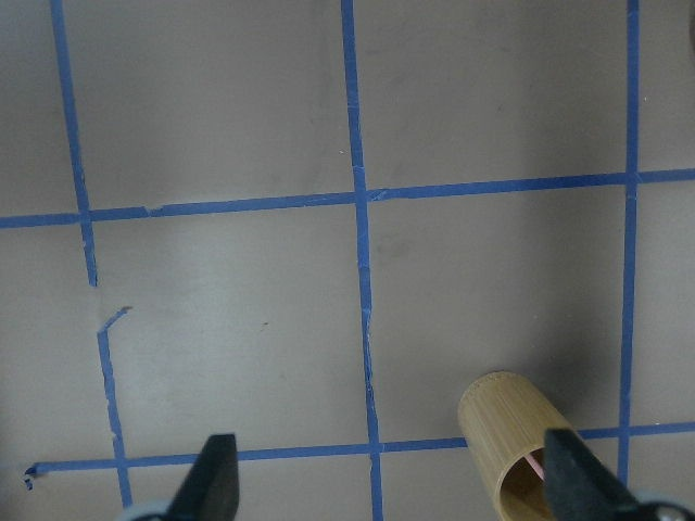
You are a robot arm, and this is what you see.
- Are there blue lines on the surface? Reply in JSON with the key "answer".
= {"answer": "yes"}
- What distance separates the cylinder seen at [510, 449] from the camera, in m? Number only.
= 0.355
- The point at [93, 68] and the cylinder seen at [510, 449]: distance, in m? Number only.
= 0.453
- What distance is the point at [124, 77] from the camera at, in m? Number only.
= 0.428
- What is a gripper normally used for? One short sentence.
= A gripper is normally used for grasping and moving objects.
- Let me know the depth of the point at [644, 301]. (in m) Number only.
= 0.456
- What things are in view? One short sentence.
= A hollow tan cylinder with something pink inside, blue tape lines on a grey surface, and dark gripper fingers are in view.
